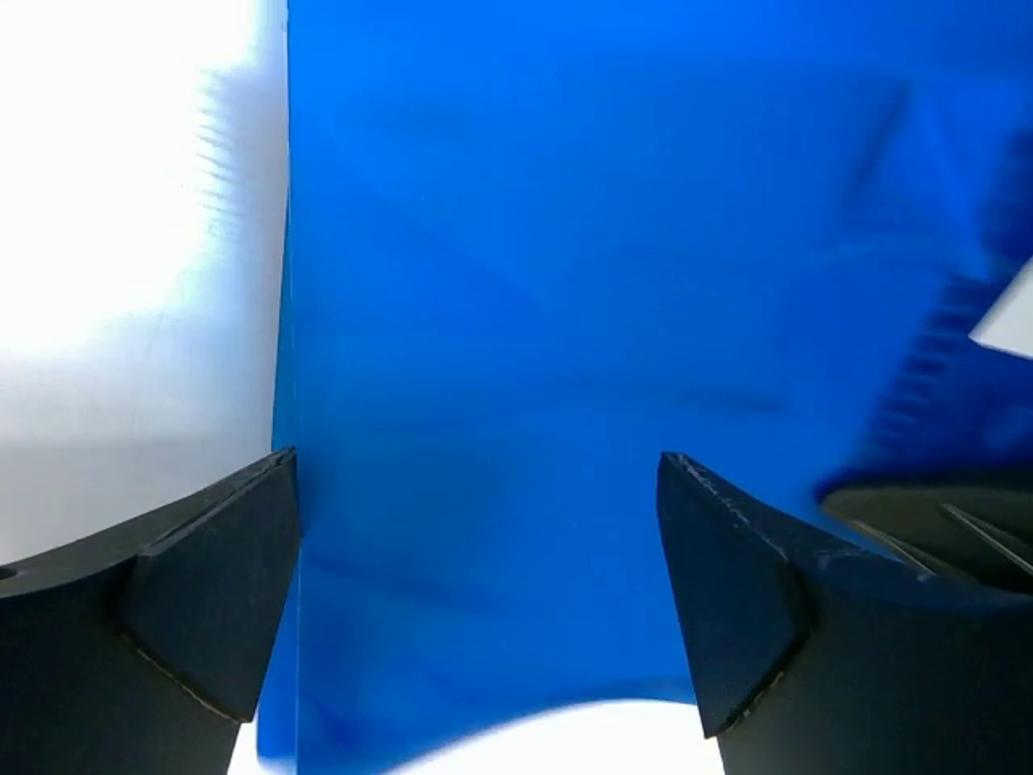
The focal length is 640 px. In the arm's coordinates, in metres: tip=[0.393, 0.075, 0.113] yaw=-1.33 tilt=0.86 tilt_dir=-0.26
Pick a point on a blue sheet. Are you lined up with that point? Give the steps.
Blue sheet: at (601, 234)
Going straight down, the gripper lands at: (406, 426)
Error right in the image ≈ 0.052 m
Error up in the image ≈ 0.057 m
Image right, in the arm's axes = (cos(yaw), sin(yaw)) = (cos(-1.33), sin(-1.33)) = (0.238, -0.971)
Image up, in the arm's axes = (-sin(yaw), cos(yaw)) = (0.971, 0.238)
Move = error right * image right + error up * image up = 0.052 * (0.238, -0.971) + 0.057 * (0.971, 0.238) = (0.068, -0.037) m
Goal = tip + move = (0.393, 0.075) + (0.068, -0.037) = (0.461, 0.038) m
Distance to move = sqrt(0.068^2 + (-0.037)^2) = 0.077 m
Lined up (within 0.02 m)? 0.077 >= 0.02, so no
